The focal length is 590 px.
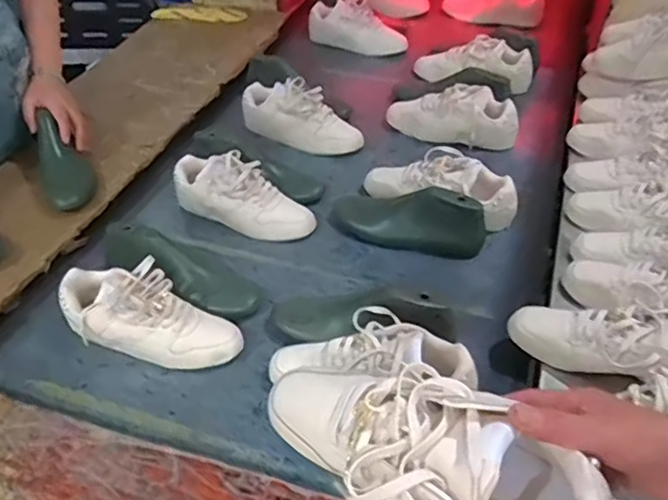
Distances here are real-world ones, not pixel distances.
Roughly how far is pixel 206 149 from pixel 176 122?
19.3cm

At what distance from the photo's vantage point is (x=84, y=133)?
1.128m

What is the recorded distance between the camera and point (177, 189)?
109.6cm

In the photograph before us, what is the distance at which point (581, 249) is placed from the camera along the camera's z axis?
0.957 metres

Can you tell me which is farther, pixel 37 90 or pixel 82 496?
pixel 37 90

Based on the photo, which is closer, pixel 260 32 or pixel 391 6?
pixel 260 32

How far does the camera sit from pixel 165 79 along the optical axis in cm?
153.9

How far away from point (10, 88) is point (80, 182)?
0.208 meters

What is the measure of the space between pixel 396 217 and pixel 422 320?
0.258 meters

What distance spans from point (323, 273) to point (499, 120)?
55.8 cm

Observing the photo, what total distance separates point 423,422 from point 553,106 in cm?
144.9

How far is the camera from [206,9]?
5.971ft

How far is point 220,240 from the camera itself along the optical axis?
108.1 centimetres

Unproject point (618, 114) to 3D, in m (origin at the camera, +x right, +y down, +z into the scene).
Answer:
(0.666, -0.318, 1.391)

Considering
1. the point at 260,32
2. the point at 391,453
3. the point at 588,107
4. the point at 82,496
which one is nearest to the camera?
the point at 391,453

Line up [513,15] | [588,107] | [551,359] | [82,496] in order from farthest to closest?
[513,15] → [588,107] → [551,359] → [82,496]

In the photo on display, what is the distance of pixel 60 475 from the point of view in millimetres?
681

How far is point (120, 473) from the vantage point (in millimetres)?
683

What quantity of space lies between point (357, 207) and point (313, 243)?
11.6 cm

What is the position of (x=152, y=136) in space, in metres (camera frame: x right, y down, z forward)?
(-0.377, -0.235, 1.236)

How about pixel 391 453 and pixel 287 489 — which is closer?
pixel 391 453

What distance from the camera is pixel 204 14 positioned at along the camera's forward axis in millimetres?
1806

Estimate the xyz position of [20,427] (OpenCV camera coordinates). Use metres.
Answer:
(-0.384, 0.217, 0.728)
